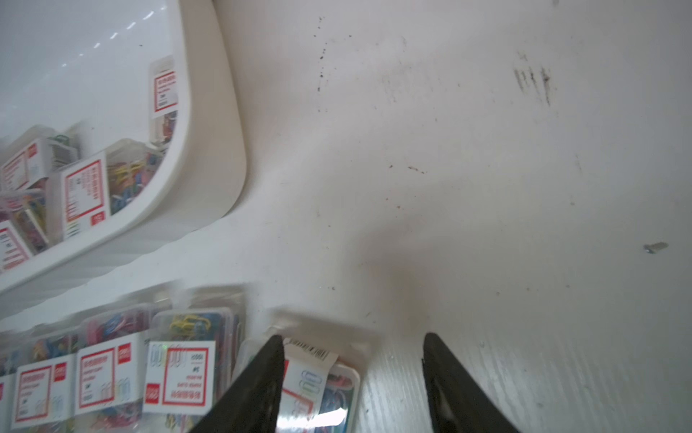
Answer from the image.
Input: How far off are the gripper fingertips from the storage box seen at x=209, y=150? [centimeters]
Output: 12.6 cm
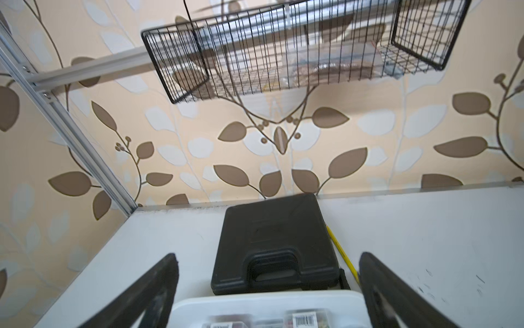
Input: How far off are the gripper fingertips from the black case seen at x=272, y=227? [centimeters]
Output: 31.2 cm
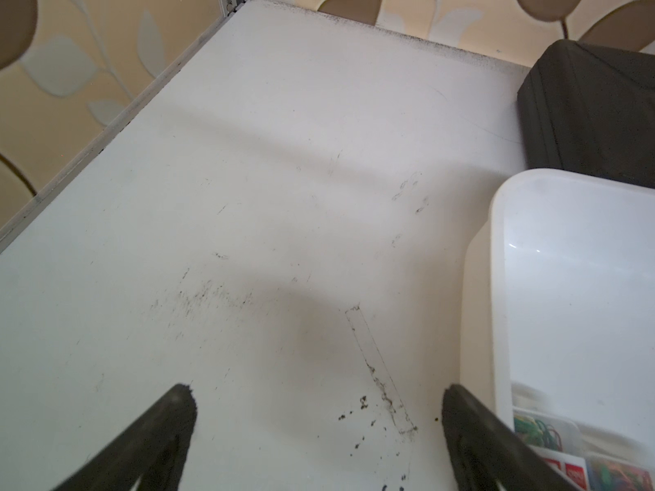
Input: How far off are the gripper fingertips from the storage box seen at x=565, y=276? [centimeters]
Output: 24.3 cm
